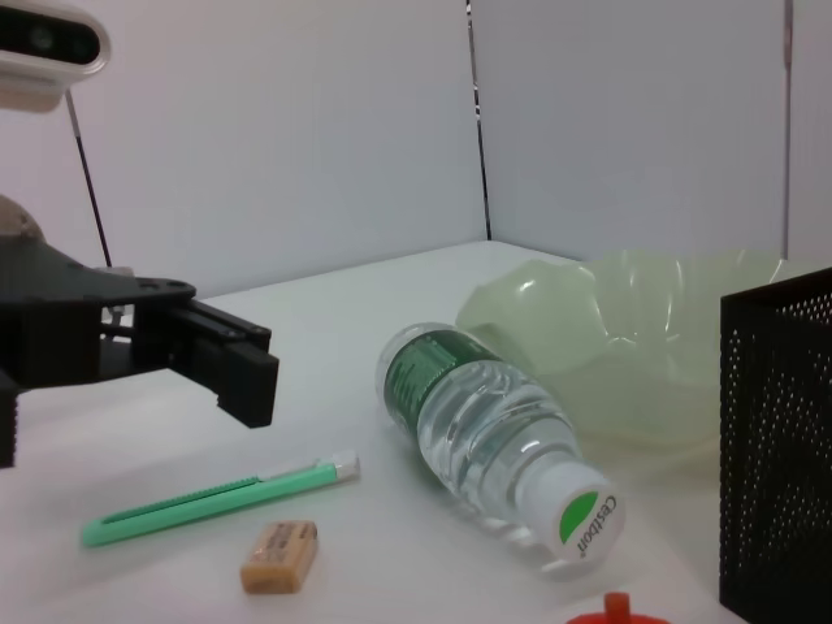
the tan eraser real width = 2.5 cm.
the bottle real width = 5.7 cm.
farther from viewpoint the green label @ (x=423, y=363) vs the bottle = The green label.
the tan eraser depth from viewpoint = 30.5 cm.
